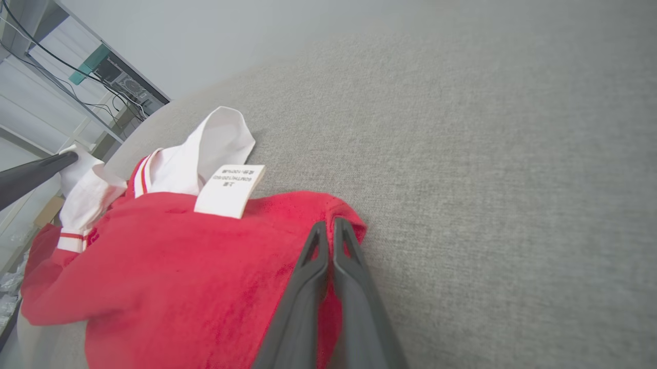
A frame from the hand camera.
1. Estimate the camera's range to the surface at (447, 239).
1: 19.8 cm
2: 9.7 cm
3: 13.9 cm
2: 9.7 cm
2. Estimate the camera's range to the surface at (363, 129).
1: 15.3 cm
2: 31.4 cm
1: 15.3 cm
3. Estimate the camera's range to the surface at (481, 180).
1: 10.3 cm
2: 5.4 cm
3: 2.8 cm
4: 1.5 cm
1: 10.3 cm
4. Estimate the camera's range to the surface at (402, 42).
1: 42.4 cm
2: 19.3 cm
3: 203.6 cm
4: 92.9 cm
2: 19.3 cm
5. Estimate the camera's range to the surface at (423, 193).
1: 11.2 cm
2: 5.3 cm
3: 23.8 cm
1: 11.2 cm
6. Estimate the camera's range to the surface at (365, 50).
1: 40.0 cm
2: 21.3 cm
2: 21.3 cm
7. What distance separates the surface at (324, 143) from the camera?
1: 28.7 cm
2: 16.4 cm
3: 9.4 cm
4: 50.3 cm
2: 16.4 cm
